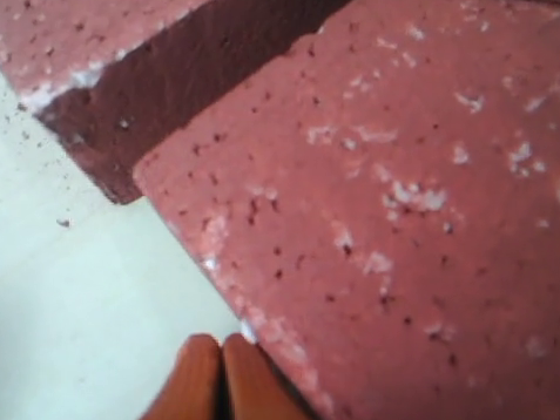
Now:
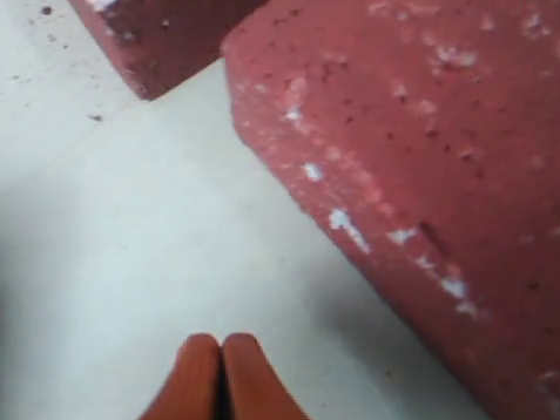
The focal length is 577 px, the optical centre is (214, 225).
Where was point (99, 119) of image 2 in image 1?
[66, 224]
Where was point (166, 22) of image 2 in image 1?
[124, 123]
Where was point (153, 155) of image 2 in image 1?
[121, 266]
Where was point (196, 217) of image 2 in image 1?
[165, 342]
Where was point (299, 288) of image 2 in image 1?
out of view
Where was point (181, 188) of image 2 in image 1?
[150, 306]
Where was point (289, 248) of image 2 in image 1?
hidden
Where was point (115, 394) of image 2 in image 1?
out of view
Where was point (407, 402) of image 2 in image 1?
out of view
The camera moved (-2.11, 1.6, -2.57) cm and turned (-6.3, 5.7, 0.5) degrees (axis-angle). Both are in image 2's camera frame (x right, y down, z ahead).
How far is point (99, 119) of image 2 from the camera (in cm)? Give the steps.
In image 1: (66, 224)
Lens distortion: small
Without the rotation = (66, 224) rotated by (6.3, -5.7, -0.5) degrees = (2, 161)
Shift in x = 2 - 99 = -97 px
Pixels from centre = 2 - 214 = -212 px
Depth = (focal length * move right - pixels from centre * move ahead) / shift = (577 * (-2.11) - (-212) * (-2.57)) / (-97) = (-1217.47 - 544.84) / (-97) = -1762.31 / (-97) = 18.2 cm
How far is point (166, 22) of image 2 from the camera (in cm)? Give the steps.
In image 1: (124, 123)
Lens distortion: small
Without the rotation = (124, 123) rotated by (6.3, -5.7, -0.5) degrees = (60, 54)
Shift in x = 60 - 166 = -106 px
Pixels from centre = 60 - 214 = -154 px
Depth = (focal length * move right - pixels from centre * move ahead) / shift = (577 * (-2.11) - (-154) * (-2.57)) / (-106) = (-1217.47 - 395.78) / (-106) = -1613.25 / (-106) = 15.2 cm
